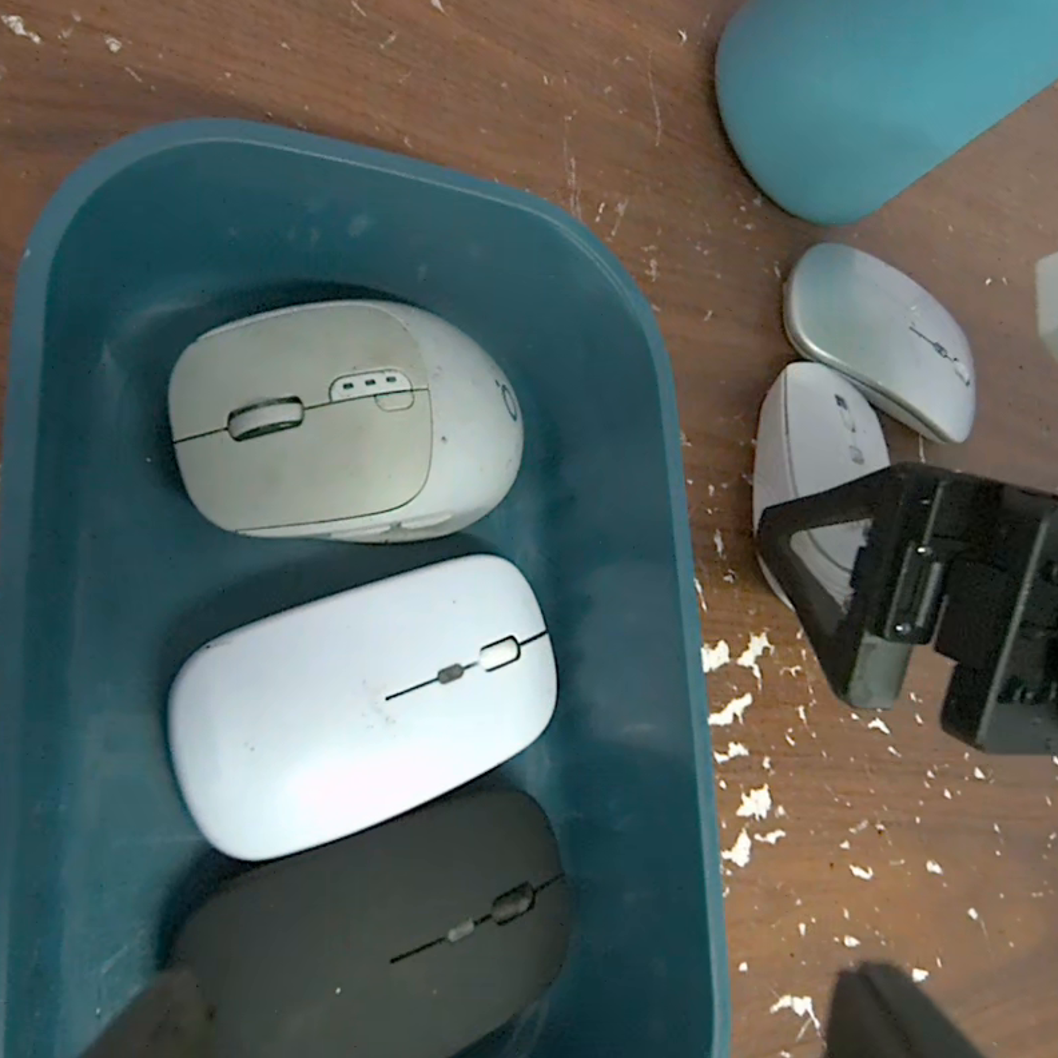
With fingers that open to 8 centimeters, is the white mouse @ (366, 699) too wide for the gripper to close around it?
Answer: no
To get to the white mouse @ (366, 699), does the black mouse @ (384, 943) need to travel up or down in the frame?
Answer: up
